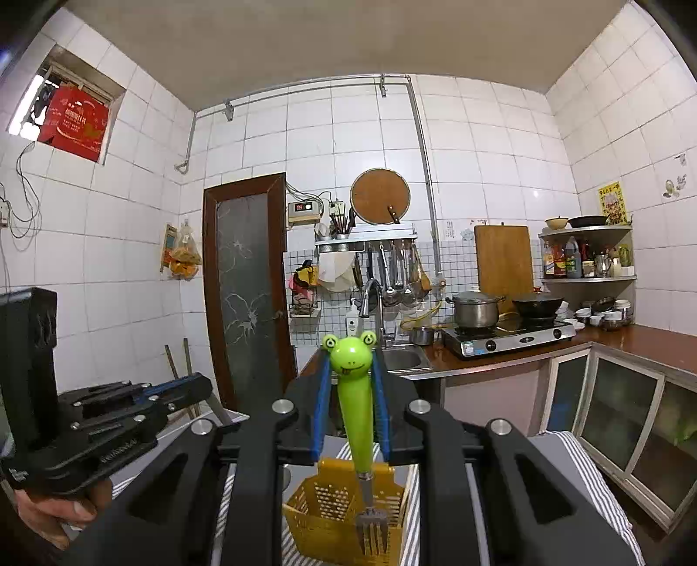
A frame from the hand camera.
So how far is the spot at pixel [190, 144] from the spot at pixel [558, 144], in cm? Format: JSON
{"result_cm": 300.7}
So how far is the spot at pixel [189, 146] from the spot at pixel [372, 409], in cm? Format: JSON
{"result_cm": 232.2}
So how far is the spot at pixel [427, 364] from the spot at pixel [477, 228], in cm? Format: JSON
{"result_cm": 93.5}
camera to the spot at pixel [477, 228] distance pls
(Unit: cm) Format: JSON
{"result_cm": 152.4}
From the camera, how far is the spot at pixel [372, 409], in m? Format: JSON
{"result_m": 0.116}
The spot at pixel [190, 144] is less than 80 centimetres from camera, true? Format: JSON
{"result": false}
